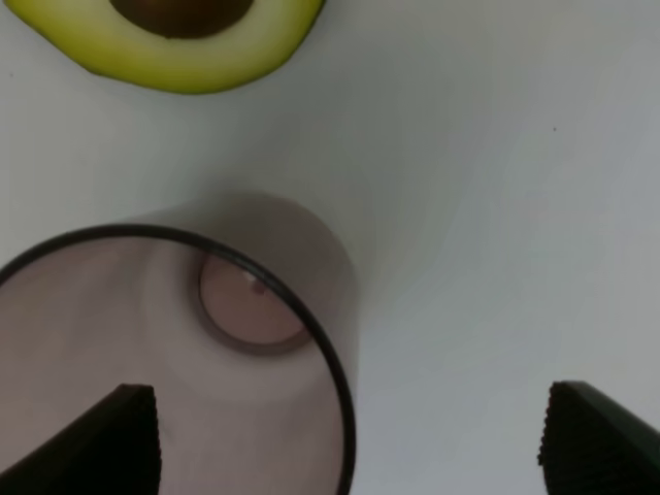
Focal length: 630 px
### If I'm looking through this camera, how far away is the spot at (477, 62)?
7.1 in

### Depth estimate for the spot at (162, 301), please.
7.7 in

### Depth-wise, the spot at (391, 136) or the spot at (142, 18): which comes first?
the spot at (142, 18)

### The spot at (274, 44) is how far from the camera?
6.2 in

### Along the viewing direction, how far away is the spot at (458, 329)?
7.6 in

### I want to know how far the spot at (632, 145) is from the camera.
7.1 in

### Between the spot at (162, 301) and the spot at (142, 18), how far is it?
3.3 in

